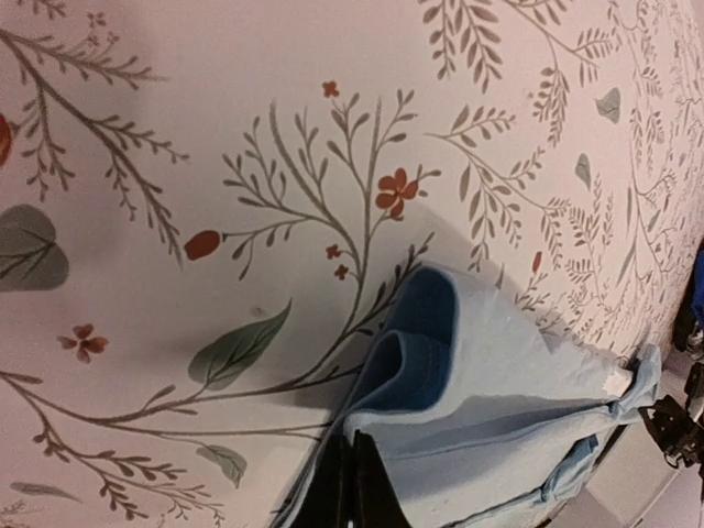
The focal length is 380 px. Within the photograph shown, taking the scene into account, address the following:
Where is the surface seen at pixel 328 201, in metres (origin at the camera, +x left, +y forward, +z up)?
(0.005, 0.090, 0.014)

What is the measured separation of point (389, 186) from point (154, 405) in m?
0.086

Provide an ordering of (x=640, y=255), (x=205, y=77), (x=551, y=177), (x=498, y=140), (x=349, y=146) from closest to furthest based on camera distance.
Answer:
(x=205, y=77), (x=349, y=146), (x=498, y=140), (x=551, y=177), (x=640, y=255)

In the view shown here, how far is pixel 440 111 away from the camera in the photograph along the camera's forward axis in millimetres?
95

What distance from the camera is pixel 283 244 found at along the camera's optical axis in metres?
0.088

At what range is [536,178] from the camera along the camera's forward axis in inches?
4.98

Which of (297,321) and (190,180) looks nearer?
(190,180)

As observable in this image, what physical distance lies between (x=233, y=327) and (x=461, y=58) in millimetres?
95

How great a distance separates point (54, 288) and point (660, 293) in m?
0.502

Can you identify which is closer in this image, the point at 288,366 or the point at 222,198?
the point at 222,198

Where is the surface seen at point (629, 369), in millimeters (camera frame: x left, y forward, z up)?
(-360, 373, -141)

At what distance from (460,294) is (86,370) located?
111 millimetres

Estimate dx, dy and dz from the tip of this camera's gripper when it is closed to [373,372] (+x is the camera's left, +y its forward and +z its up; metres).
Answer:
(-0.008, 0.023, 0.015)

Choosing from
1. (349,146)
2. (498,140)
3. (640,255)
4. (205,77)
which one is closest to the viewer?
(205,77)

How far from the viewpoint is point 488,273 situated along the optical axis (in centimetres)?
13.2

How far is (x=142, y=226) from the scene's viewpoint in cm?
7.0

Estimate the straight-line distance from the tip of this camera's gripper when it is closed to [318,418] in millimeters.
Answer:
25

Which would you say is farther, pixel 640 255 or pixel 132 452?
pixel 640 255

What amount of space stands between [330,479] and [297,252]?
0.174ft

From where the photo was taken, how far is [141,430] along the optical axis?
0.086 meters

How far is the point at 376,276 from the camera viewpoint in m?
0.106

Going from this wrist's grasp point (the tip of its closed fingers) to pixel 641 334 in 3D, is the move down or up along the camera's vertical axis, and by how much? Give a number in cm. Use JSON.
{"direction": "down", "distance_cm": 3.8}

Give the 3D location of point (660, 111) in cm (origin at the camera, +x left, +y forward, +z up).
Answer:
(-20.8, 17.7, 9.8)

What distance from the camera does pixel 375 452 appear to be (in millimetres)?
82

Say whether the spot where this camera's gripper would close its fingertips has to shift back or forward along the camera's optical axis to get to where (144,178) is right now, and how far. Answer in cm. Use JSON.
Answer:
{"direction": "back", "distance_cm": 2.6}

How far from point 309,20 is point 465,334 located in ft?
0.354

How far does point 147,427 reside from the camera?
0.286 ft
